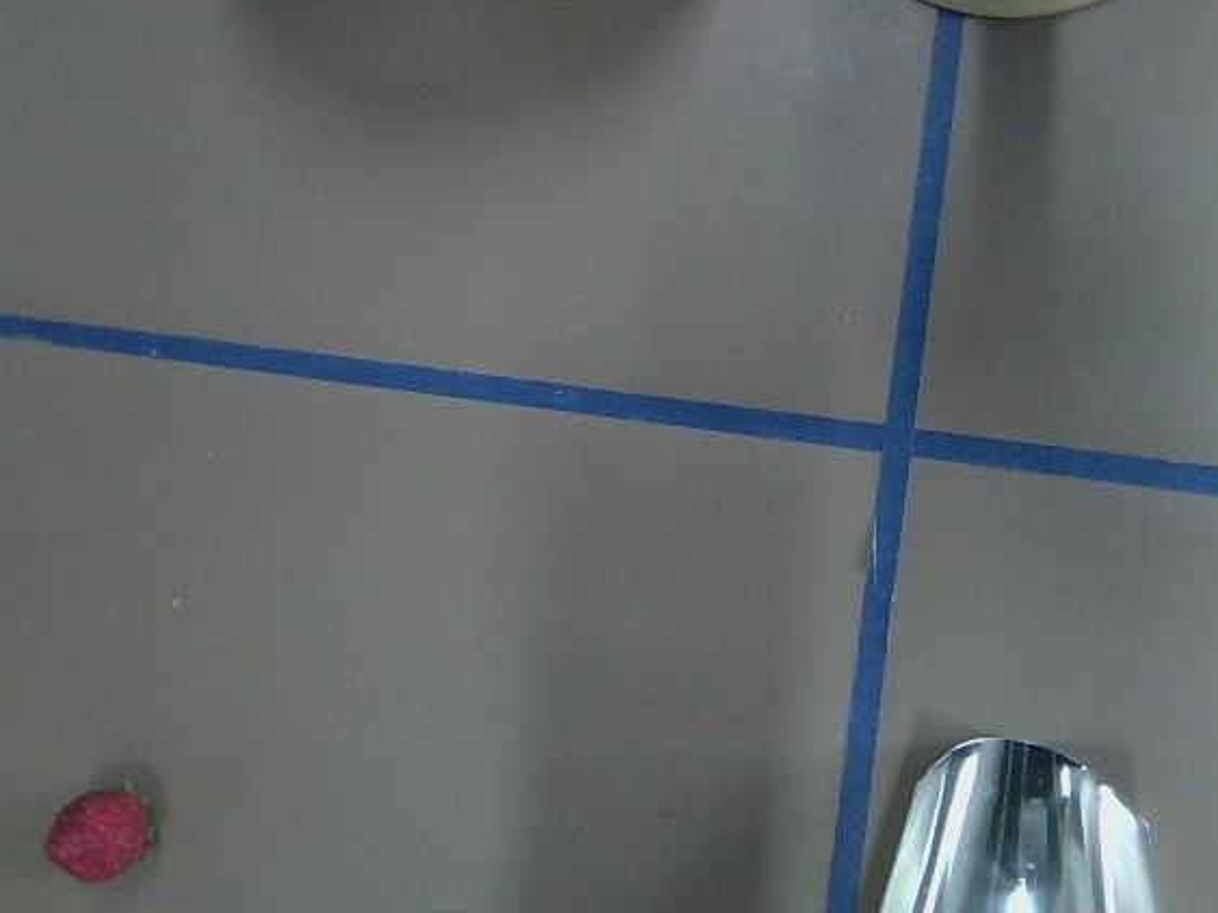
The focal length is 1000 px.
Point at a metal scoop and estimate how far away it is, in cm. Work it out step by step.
Location: (1017, 827)
Endpoints: (905, 825), (1149, 825)
Size in the image = 1149 - 905 = 244 px
Physical size ≈ 7.6 cm
Distance from the camera = focal length · physical size / size in the image = 1000 · 7.6 / 244 = 31.1 cm
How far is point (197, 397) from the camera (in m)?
0.388
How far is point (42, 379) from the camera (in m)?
0.398
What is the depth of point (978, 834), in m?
0.318
